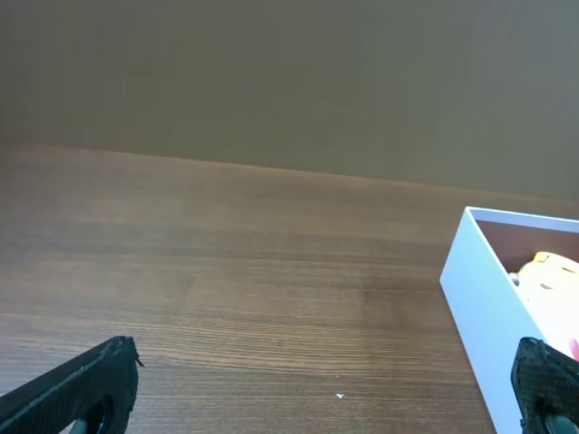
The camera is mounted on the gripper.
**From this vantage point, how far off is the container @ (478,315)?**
About 30 centimeters.

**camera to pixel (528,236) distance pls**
Depth: 36 centimeters.

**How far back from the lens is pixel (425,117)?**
It's about 57 centimeters away.

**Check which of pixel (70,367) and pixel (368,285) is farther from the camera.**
Farther: pixel (368,285)

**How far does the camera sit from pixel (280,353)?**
About 31 centimeters.

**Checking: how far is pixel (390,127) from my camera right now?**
It's about 58 centimeters away.

